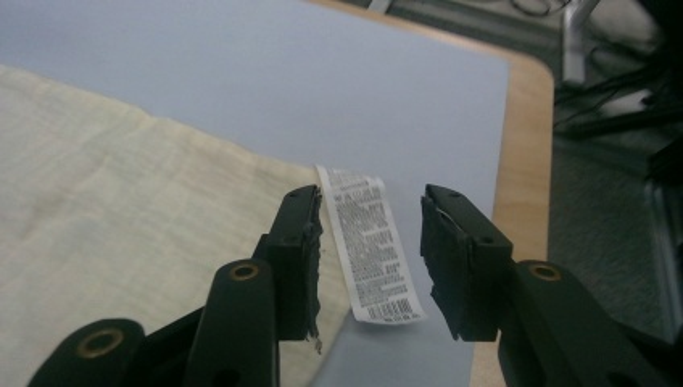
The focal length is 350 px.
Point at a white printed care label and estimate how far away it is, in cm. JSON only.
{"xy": [371, 245], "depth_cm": 16.9}
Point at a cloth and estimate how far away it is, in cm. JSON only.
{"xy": [121, 218], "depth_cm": 17.1}
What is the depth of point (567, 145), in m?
0.996
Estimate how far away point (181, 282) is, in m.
0.157
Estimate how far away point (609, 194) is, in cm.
92.7
